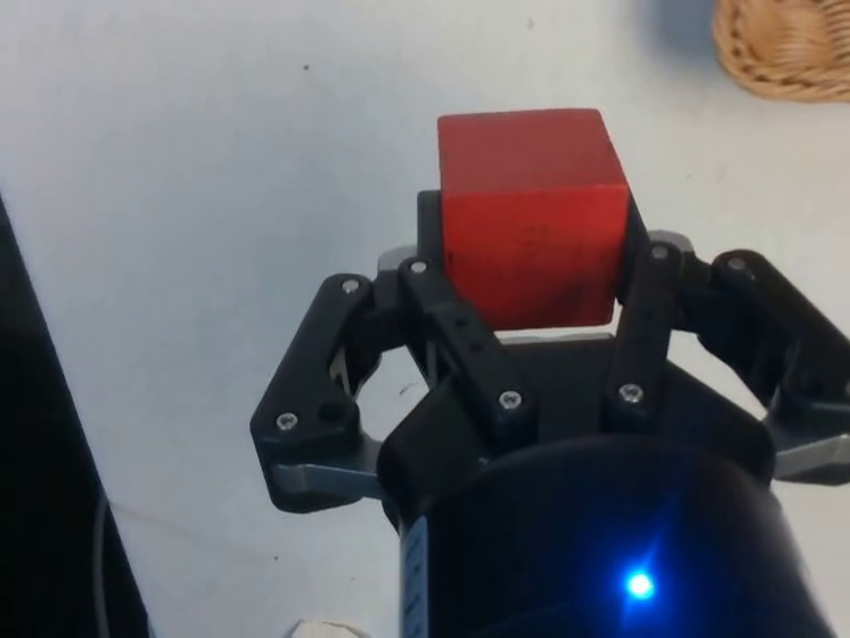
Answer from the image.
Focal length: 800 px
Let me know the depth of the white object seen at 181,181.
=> About 45.4 cm
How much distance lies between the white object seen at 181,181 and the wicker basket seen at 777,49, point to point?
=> About 30.9 cm
